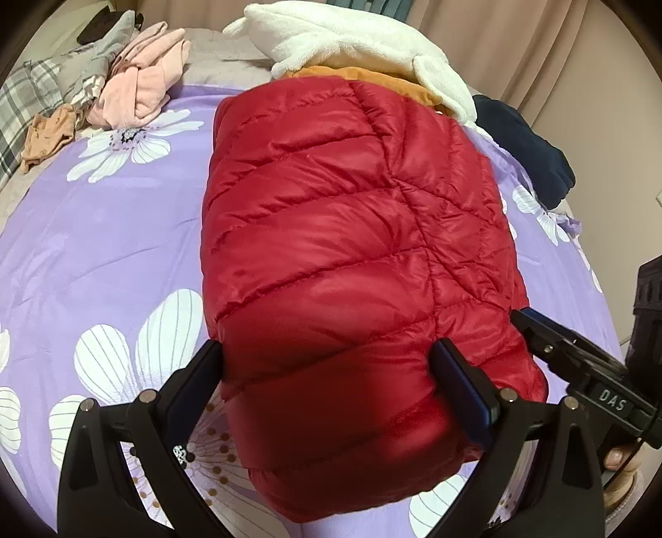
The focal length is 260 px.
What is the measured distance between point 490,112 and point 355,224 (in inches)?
22.27

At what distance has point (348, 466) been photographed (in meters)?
0.07

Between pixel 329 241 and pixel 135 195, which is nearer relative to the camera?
pixel 329 241

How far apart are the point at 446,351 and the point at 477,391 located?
2.2 cm

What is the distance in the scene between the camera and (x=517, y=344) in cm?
10.1

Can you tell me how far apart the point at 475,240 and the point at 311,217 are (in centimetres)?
8.1

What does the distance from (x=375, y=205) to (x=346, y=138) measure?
0.04 meters

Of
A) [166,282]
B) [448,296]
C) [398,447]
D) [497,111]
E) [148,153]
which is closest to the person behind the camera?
[398,447]

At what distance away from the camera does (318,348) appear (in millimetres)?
85

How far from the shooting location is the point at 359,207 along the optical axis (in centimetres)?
9.6

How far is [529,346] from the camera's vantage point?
99mm

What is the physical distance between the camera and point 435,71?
338 millimetres

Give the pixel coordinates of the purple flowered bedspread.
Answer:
(103, 248)

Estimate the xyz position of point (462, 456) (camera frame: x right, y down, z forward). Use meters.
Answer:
(0.054, 0.074, 0.075)

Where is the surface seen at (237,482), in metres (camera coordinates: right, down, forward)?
(-0.062, 0.135, 0.116)

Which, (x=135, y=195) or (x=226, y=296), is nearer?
(x=226, y=296)

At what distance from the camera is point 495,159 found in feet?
1.27

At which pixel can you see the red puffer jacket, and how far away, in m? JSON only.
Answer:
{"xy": [352, 248], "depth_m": 0.094}

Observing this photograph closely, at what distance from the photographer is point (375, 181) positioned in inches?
3.99
